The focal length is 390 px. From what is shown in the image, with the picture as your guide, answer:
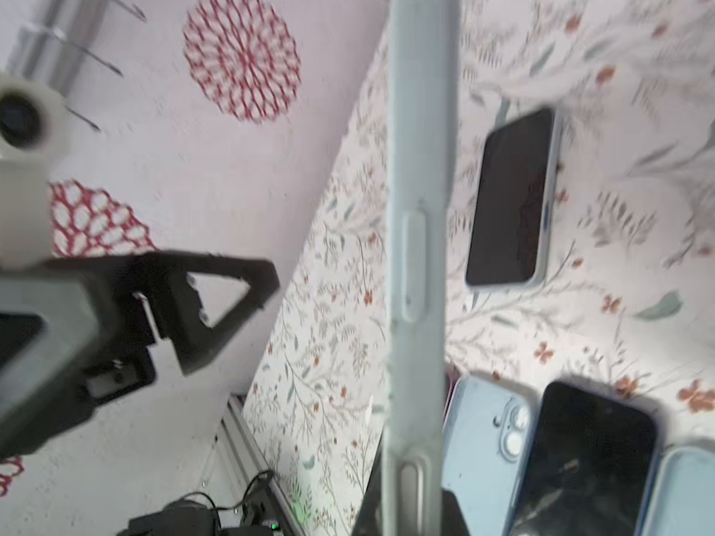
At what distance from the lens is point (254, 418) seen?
61.4 cm

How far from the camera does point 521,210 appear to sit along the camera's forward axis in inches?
11.97

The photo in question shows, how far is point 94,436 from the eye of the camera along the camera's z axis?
0.640 m

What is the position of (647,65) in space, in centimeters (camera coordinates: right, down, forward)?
(21.1, -13.7, 26.4)

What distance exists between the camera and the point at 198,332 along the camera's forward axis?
227 mm

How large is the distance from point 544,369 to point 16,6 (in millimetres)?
686

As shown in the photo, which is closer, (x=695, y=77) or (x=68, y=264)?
(x=68, y=264)

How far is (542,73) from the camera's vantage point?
348 mm

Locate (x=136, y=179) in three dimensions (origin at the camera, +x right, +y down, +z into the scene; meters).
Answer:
(-0.306, -0.114, 0.615)

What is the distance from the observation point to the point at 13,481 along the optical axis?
604 mm

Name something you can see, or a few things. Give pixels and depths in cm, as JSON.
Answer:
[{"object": "cased phone", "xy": [417, 190], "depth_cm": 6.4}]

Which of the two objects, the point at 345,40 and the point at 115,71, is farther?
the point at 345,40

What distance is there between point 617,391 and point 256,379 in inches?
21.67

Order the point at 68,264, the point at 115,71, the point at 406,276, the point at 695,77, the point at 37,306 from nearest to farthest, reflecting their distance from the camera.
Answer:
the point at 406,276, the point at 37,306, the point at 68,264, the point at 695,77, the point at 115,71

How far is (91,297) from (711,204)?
29.4cm

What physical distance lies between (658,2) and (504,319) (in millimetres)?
250

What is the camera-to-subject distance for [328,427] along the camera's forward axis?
0.450m

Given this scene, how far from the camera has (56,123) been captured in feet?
0.668
